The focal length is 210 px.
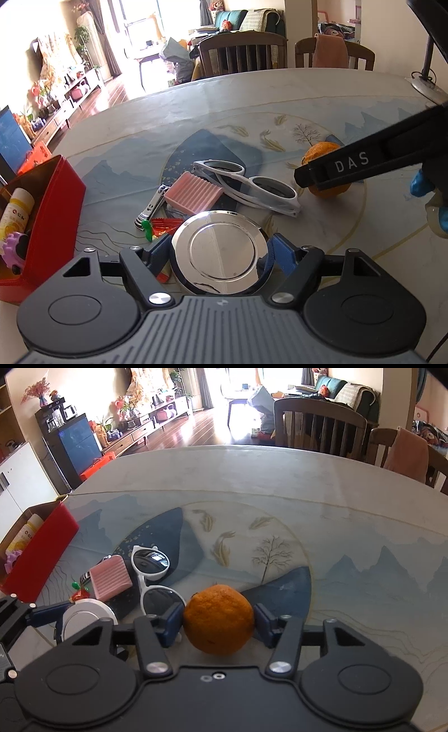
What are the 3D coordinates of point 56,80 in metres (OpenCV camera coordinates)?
(-2.531, -1.648, 2.152)

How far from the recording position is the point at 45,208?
0.163 meters

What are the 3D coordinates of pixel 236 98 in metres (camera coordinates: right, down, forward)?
(0.028, -0.166, 0.367)

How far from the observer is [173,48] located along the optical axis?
1.916 metres

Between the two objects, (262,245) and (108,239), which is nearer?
(262,245)

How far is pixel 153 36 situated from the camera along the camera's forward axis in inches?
136.26

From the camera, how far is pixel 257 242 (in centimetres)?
14.1

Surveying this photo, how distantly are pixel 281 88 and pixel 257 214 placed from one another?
0.302 metres

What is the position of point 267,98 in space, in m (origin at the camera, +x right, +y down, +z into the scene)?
(0.082, -0.160, 0.352)

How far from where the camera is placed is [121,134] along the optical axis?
1.132ft

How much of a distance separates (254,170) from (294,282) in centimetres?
17.8

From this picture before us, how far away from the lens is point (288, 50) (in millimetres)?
1637

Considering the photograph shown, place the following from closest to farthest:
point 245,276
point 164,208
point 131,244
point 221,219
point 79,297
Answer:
point 79,297 → point 245,276 → point 221,219 → point 131,244 → point 164,208

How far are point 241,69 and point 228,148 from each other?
0.968 meters

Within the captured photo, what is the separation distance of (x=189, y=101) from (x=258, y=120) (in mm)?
157

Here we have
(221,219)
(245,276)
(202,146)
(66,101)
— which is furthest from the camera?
(66,101)

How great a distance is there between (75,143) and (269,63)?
3.353 feet

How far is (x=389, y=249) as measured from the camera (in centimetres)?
14.5

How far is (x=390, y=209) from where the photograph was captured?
172mm

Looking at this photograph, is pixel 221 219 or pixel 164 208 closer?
pixel 221 219

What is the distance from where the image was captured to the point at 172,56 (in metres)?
1.928

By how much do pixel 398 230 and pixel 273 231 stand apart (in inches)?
5.44

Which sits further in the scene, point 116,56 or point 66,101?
point 116,56
